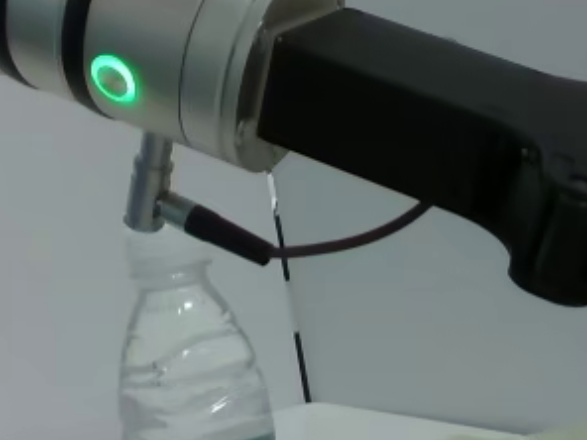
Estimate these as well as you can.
| pixel (22, 153) depth value | 849 millimetres |
| viewer distance to pixel (125, 135) | 888 millimetres |
| pixel (80, 123) to pixel (234, 405) depth separation | 401 millimetres |
| pixel (387, 193) distance to camera | 832 millimetres |
| pixel (100, 167) depth (from camera) | 877 millimetres |
| distance camera to pixel (94, 347) | 873 millimetres |
